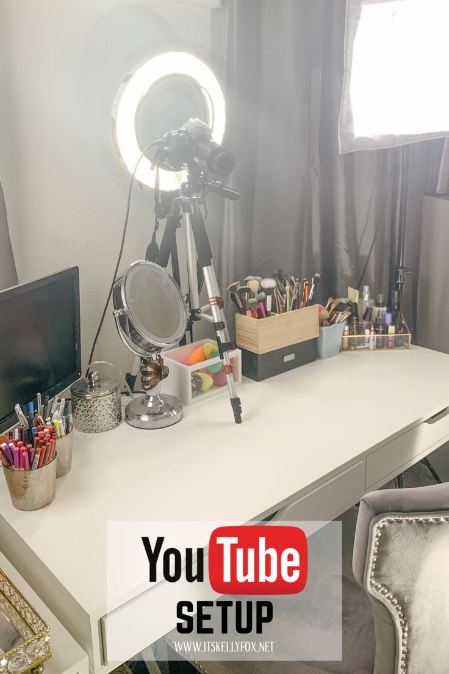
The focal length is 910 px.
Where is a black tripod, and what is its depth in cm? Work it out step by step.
Pixel: (200, 264)
Edge pixels: (190, 169), (236, 422)
Size in pixels = √((236 - 190)² + (422 - 169)²) = 257 px
Physical size ≈ 58.3 cm
Depth = focal length · physical size / size in pixels = 910 · 58.3 / 257 = 206.4 cm
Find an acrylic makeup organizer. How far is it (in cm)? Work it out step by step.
Pixel: (377, 342)
Edge pixels: (341, 345), (410, 338)
Size in pixels = √((410 - 341)² + (345 - 338)²) = 69 px
Physical size ≈ 18.5 cm
Depth = focal length · physical size / size in pixels = 910 · 18.5 / 69 = 244.0 cm
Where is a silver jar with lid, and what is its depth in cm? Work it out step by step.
Pixel: (96, 403)
Edge pixels: (95, 372), (97, 432)
Size in pixels = √((97 - 95)² + (432 - 372)²) = 60 px
Physical size ≈ 13.0 cm
Depth = focal length · physical size / size in pixels = 910 · 13.0 / 60 = 197.2 cm
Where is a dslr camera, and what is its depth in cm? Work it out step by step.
Pixel: (194, 149)
Edge pixels: (161, 141), (235, 161)
Size in pixels = √((235 - 161)² + (161 - 141)²) = 77 px
Physical size ≈ 17.0 cm
Depth = focal length · physical size / size in pixels = 910 · 17.0 / 77 = 200.9 cm
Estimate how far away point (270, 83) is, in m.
2.333
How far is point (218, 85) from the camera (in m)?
2.245
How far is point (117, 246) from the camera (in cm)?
222.9
